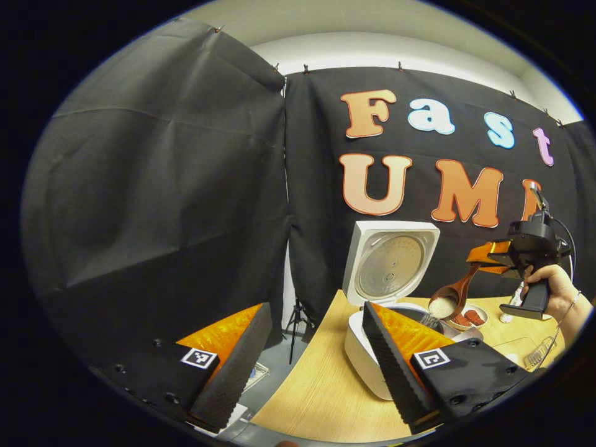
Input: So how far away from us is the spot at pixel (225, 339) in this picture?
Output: Its depth is about 0.090m.
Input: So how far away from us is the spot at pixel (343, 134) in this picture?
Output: Its depth is about 0.817m.
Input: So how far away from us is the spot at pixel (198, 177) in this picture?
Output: Its depth is about 0.496m.
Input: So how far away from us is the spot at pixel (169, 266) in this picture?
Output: Its depth is about 0.428m.
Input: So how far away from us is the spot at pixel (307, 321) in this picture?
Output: Its depth is about 1.208m.
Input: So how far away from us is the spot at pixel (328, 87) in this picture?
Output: Its depth is about 0.793m.
